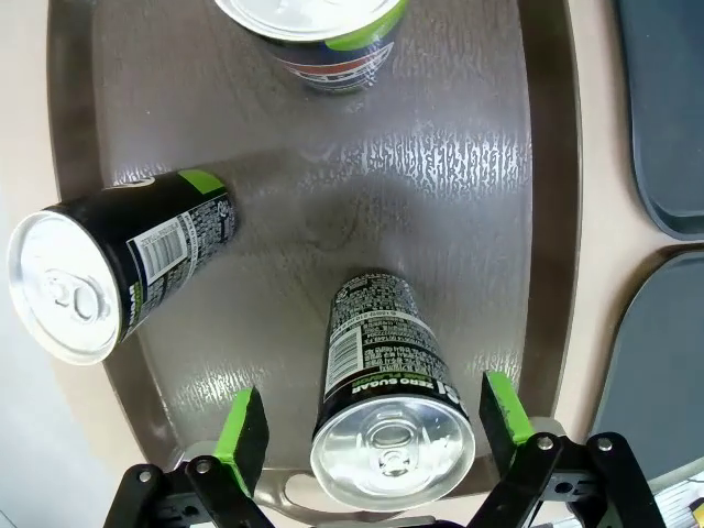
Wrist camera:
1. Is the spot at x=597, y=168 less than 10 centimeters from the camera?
no
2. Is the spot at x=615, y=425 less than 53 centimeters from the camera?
yes
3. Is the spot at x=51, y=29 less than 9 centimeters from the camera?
no
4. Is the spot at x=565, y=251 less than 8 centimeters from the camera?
no
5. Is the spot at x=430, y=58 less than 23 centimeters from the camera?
yes
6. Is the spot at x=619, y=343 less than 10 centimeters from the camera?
no
